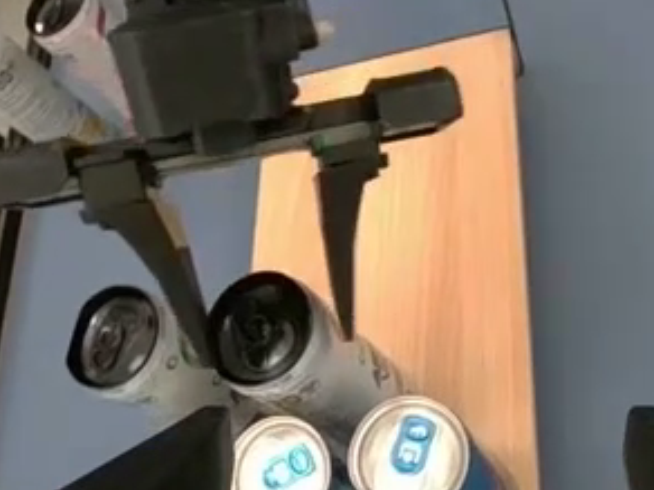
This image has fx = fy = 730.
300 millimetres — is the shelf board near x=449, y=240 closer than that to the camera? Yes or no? no
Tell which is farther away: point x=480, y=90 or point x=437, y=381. point x=480, y=90
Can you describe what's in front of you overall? A dark gripper with two tapered fingers reaches over a group of drink cans, some with black tops and others with silver rims and blue tabs. Beside and beneath them is a light brown rectangular surface, with blue-grey areas around it. More cans or similar containers are partly visible at the upper left.
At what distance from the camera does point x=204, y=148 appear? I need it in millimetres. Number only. 266
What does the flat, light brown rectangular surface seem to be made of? Wood or wood-look laminate
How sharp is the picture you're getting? It is rather soft and low in resolution, so fine print can't be read clearly.
